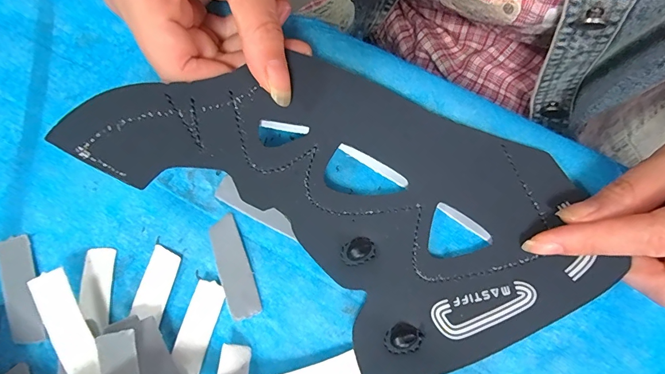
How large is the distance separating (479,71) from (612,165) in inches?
5.42

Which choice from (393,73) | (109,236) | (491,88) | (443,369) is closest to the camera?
(443,369)

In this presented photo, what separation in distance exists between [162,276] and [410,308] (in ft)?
0.366

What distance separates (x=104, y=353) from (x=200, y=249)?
54mm

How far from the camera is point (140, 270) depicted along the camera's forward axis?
172mm

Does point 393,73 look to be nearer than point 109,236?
No

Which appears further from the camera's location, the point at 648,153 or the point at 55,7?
the point at 648,153

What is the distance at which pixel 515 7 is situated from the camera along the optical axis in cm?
20.6

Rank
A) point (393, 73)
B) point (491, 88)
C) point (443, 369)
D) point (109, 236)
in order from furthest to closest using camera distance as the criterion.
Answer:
point (491, 88)
point (393, 73)
point (109, 236)
point (443, 369)

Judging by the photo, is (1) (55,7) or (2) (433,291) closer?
(2) (433,291)

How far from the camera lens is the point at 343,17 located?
1.256 ft

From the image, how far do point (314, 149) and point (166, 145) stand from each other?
0.062 m

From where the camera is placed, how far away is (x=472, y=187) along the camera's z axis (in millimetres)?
185

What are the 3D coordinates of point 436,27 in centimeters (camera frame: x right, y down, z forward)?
(8.7, -13.3, 31.8)

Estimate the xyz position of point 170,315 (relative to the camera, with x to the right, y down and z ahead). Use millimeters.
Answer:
(-71, 56, 166)

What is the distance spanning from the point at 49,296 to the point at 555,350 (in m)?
0.216

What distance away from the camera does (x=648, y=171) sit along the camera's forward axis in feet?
0.525

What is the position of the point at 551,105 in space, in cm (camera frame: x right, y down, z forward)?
(15.9, -5.9, 27.1)

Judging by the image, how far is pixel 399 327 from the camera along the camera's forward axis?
164 millimetres

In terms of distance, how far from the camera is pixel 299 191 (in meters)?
0.171

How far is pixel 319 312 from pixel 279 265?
0.028m

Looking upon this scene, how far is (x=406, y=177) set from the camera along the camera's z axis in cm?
18.3

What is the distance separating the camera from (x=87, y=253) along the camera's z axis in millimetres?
173
